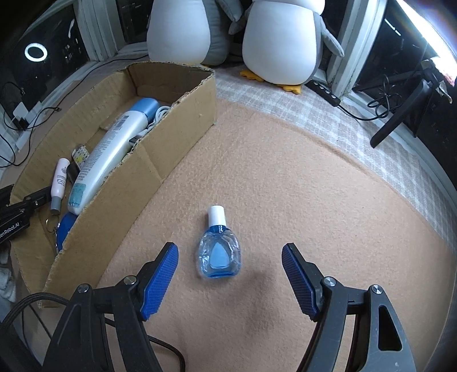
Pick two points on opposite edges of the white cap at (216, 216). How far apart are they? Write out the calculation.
Real size ≈ 1.6 cm
Edge pixels: (215, 205), (217, 225)
Apparent size = √((217 − 215)² + (225 − 205)²) = 20 px
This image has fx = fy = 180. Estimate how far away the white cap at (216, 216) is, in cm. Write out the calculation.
Distance from the camera = focal length × real size / apparent size = 180 × 1.6 / 20 = 14.4 cm
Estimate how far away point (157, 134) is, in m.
0.112
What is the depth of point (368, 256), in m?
0.133
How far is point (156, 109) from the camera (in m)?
0.165
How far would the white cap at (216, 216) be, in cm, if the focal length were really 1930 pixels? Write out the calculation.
Distance from the camera = focal length × real size / apparent size = 1930 × 1.6 / 20 = 154.4 cm
